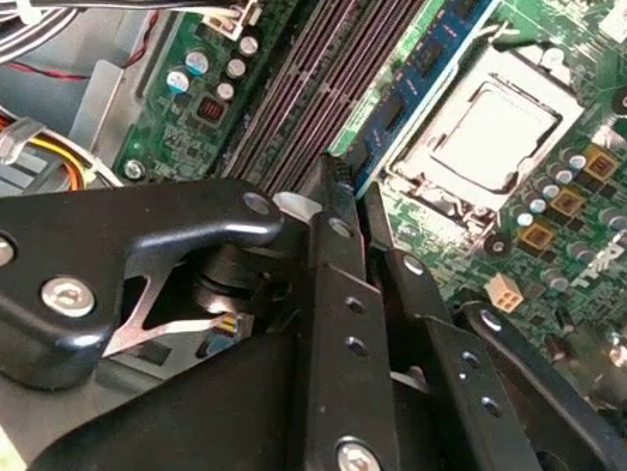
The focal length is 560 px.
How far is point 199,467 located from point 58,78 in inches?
7.47

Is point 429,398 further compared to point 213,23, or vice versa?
point 213,23

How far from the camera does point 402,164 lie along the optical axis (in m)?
0.215

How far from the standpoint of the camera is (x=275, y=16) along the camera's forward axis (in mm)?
181

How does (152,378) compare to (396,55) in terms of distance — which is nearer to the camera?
(396,55)

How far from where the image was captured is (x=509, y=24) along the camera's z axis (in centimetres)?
19.1

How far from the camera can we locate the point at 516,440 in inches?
3.27

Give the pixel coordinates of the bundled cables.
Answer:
(64,3)

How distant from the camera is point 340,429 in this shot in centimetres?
7.0

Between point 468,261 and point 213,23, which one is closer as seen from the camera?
point 213,23

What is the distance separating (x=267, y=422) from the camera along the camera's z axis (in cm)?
7.5

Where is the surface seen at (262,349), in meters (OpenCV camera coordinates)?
(-0.008, 0.018, 0.088)

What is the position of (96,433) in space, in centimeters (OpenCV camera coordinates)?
(-2.5, 2.3, 6.3)

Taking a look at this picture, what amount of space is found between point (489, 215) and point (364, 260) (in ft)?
0.371

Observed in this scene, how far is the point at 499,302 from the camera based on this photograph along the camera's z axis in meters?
0.243

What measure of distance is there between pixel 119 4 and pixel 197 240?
0.076 m

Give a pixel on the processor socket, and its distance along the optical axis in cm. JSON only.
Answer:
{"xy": [493, 130], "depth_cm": 20.7}

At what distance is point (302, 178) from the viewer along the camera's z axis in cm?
21.7

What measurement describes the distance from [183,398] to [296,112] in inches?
5.70
